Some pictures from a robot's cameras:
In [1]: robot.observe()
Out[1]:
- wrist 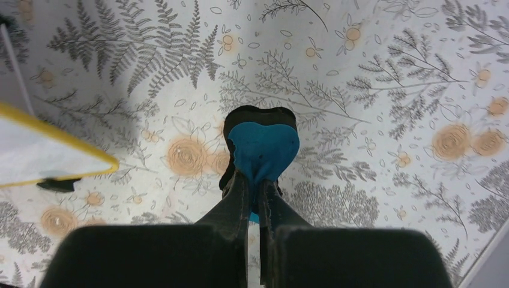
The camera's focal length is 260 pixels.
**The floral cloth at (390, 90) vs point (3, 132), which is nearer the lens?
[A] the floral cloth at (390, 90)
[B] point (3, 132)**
B

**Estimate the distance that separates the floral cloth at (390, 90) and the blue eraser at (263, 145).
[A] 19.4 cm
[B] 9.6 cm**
A

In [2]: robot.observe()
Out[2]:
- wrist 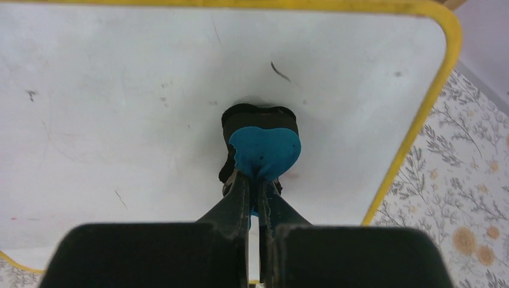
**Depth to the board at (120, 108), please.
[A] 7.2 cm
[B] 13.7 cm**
B

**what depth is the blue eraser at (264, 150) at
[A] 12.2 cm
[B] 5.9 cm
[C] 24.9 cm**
A

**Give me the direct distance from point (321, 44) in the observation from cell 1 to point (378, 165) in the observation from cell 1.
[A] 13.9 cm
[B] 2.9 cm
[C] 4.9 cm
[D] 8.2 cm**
A

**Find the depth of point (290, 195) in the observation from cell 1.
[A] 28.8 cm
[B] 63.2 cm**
A

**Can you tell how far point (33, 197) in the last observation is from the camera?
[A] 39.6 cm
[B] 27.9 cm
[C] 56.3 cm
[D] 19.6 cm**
D

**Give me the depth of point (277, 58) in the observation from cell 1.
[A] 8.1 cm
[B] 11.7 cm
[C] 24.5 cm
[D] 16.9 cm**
C

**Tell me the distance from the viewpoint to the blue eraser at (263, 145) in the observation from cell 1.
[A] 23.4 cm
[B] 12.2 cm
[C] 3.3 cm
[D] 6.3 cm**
B

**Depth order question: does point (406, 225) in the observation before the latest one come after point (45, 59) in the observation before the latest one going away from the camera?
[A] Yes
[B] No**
A

